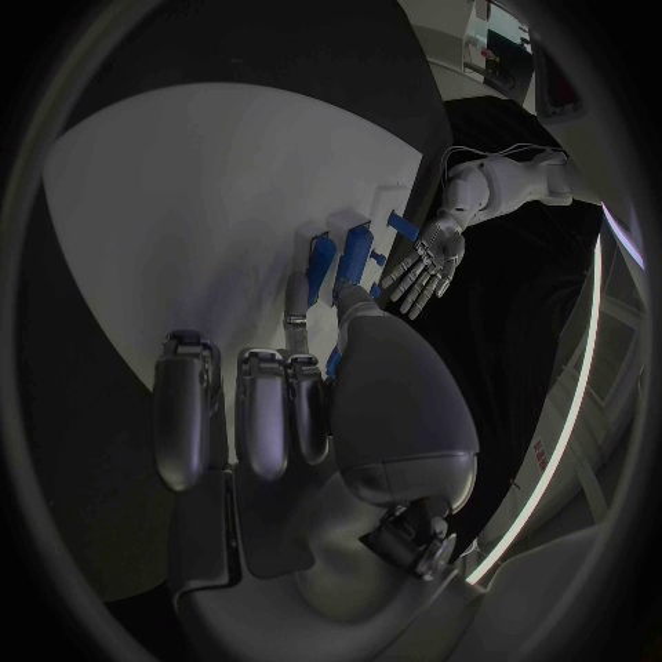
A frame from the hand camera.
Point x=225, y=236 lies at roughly 8.5 cm from the camera.
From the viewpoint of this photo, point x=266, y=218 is 10.2 cm away.
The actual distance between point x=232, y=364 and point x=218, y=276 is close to 6.7 cm.
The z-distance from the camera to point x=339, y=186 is 13.9 cm.
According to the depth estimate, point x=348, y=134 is 11.3 cm from the camera.
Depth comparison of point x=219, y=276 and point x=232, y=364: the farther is point x=232, y=364.
